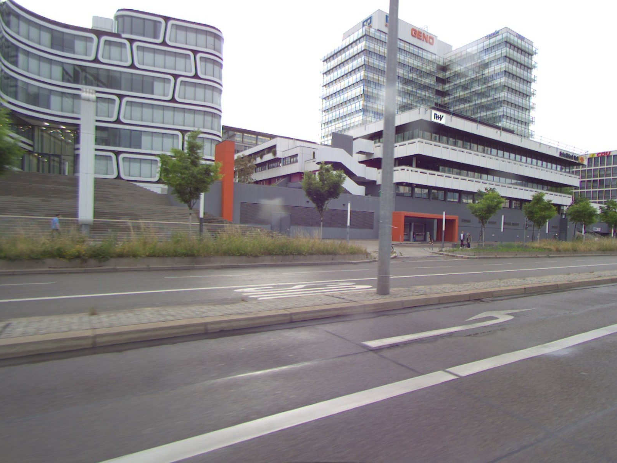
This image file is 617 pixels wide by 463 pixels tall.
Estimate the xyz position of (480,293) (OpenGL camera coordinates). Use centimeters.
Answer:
(431, -149, -928)

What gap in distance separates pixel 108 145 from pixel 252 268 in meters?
43.7

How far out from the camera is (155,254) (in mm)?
16772

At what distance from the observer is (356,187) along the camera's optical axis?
51.8 meters

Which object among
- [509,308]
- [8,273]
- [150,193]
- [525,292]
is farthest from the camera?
[150,193]

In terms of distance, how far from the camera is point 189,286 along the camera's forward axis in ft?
33.2

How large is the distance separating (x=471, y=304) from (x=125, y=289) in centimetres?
802

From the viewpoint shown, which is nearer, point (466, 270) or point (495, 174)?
point (466, 270)

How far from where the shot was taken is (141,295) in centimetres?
869

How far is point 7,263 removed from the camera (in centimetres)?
1422

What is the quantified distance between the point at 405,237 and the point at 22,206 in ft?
129

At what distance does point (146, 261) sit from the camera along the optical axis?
16.4m

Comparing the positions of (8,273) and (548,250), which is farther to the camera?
(548,250)

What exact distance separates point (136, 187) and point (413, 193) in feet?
120

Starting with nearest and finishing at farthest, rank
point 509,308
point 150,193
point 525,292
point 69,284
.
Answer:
point 509,308
point 525,292
point 69,284
point 150,193

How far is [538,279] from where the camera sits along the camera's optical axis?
11099 millimetres

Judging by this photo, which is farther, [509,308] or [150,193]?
[150,193]

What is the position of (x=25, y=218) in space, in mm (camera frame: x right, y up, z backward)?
(-18120, 777, -25382)

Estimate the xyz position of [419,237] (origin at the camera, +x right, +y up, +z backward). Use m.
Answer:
(15.69, -0.73, -52.69)

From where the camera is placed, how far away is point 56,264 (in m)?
14.7

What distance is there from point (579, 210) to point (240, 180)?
39009 millimetres

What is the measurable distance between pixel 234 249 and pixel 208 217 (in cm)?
1627

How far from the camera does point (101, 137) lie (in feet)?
183
